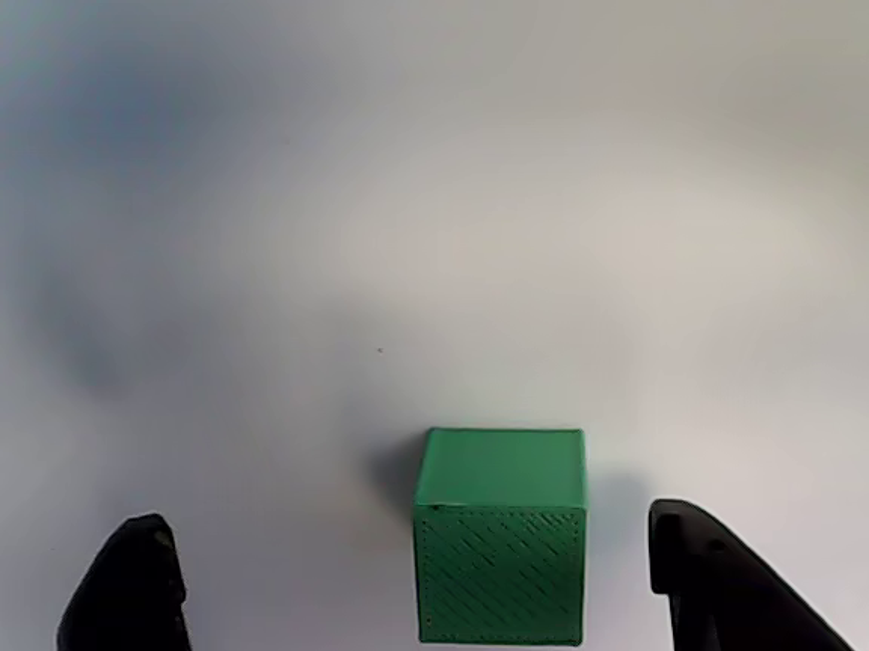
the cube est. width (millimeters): 21
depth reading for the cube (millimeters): 100
